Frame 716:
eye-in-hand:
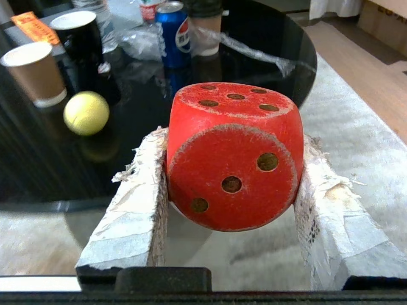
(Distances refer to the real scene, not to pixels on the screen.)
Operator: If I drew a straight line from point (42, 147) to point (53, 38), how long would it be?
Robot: 42.3cm
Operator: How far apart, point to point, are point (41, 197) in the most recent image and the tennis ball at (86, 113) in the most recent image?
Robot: 13.3cm
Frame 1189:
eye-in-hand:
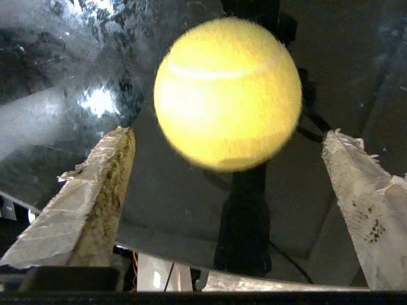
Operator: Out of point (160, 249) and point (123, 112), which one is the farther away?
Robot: point (160, 249)
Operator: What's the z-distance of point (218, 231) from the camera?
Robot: 19.6cm
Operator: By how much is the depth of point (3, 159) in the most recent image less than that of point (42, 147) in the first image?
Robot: 22.9cm
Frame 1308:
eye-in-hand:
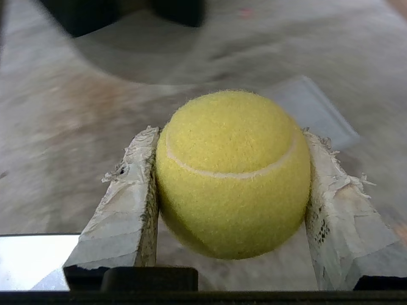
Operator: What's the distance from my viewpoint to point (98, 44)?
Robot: 106.1cm
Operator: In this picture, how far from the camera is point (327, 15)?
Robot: 101.2cm
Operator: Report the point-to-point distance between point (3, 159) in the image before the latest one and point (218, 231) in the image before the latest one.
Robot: 16.8cm
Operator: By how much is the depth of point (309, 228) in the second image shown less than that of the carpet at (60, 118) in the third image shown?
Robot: 72.1cm
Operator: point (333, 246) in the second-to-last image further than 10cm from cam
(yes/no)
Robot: yes
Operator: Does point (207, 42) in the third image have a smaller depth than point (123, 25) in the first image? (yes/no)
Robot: no
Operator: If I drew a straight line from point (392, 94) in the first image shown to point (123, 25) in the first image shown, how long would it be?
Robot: 112.5cm
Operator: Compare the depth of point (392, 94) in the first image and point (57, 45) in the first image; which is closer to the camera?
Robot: point (57, 45) in the first image
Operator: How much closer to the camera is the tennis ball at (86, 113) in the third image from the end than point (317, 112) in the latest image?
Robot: 40.2cm
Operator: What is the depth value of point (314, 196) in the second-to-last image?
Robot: 17.3cm
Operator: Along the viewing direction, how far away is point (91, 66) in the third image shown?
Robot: 100.5cm
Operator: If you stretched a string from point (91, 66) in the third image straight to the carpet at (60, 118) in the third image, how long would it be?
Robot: 23.8cm
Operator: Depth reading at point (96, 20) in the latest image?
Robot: 107.3cm
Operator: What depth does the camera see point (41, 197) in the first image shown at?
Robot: 36.4cm
